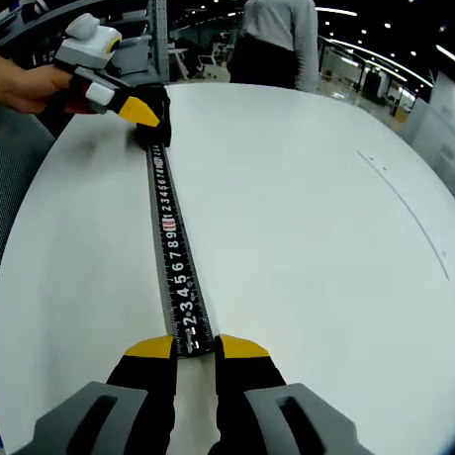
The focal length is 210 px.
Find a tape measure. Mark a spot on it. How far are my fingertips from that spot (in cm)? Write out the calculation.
Where the fingertips would meet: pixel (204, 326), depth ≈ 12.5 cm
Tape measure: pixel (180, 291), depth ≈ 14.0 cm
Forward = object depth − fingertip depth = 14.0 − 12.5 = 1.5 cm
Right of the fingertips ≈ -1.6 cm
Down from the fingertips ≈ -2.0 cm
Total distance = √(forward² + right² + down²) = √(1.5² + (-1.6)² + (-2.0)²) = 3.0 cm
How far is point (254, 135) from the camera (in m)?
0.279
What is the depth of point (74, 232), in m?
0.175
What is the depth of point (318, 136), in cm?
29.4
